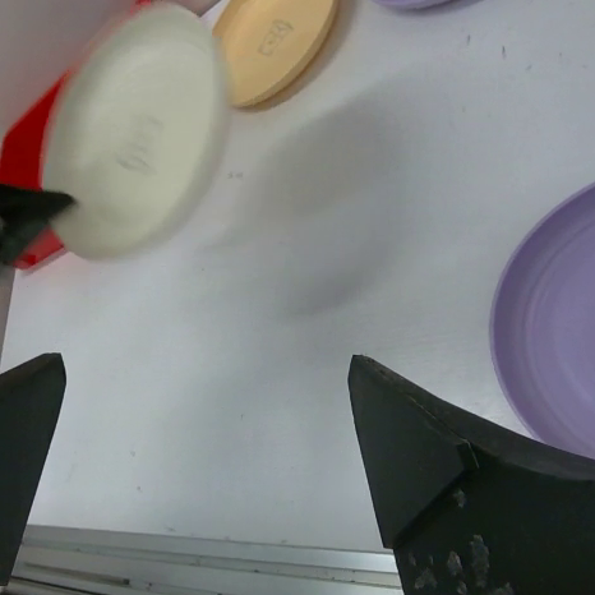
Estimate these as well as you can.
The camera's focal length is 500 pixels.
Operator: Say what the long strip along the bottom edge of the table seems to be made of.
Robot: It seems to be made of metal, possibly aluminum.
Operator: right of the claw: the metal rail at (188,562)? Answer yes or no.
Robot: no
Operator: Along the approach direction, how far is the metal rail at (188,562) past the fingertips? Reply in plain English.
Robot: Approximately 3.6 cm.
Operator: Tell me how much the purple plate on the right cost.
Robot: The photo doesn't show what the purple plate cost, so I can't tell.
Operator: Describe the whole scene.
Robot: A white tabletop is seen from between two dark gripper fingers, with a purple plate at the right and part of another purple item at the top edge. At the upper left, a blurry off-white plate is tilted up and held by something dark, in front of a red object. A yellowish-orange dish lies beside it, and metal rails run along the table's near edge.
